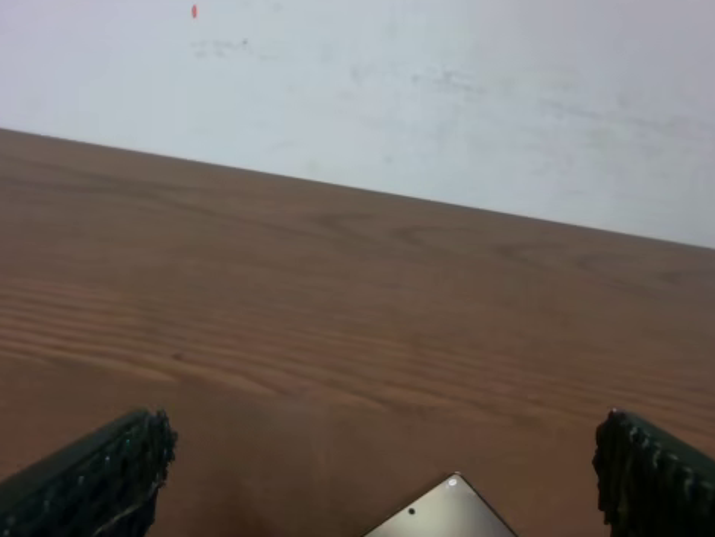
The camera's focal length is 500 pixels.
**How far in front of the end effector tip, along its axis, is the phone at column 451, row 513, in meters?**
roughly 0.101 m

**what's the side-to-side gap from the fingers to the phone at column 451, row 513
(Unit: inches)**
1.3 in to the right

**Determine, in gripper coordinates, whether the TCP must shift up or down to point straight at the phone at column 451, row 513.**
down

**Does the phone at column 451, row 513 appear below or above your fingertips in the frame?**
below

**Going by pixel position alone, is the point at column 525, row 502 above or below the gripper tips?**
below

